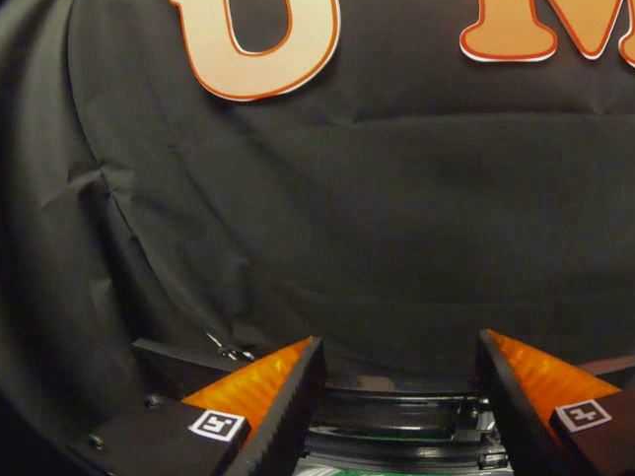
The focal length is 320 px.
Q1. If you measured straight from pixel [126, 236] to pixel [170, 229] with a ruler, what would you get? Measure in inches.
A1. 4.2 inches.

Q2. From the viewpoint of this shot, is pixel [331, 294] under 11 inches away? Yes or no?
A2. No.

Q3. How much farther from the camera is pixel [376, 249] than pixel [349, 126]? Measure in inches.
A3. 4.8 inches.

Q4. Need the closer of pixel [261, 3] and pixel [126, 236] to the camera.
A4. Pixel [261, 3].

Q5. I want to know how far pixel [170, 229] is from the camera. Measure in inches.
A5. 25.3 inches.

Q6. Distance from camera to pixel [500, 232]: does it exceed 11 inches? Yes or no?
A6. Yes.

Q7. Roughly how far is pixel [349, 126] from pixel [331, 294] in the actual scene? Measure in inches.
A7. 15.1 inches.

